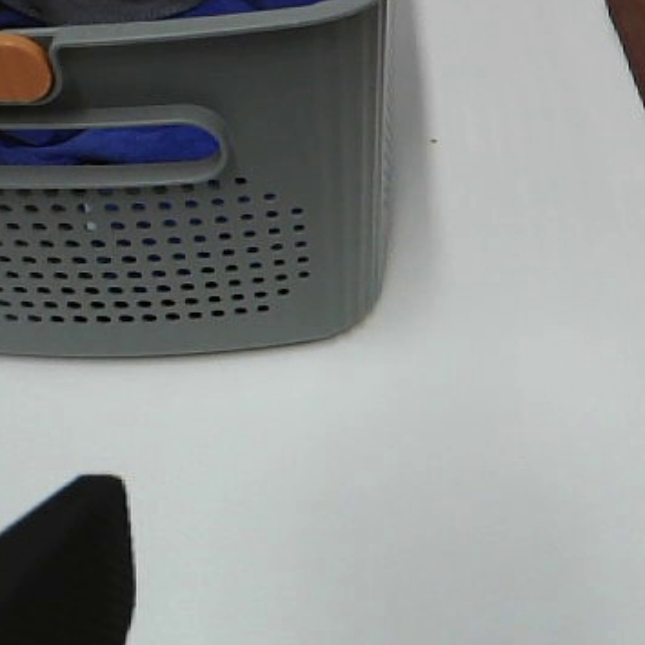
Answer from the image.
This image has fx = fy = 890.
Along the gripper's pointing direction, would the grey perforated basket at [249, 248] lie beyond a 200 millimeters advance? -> yes
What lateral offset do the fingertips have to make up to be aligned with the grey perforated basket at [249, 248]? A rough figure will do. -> 0.06 meters to the left
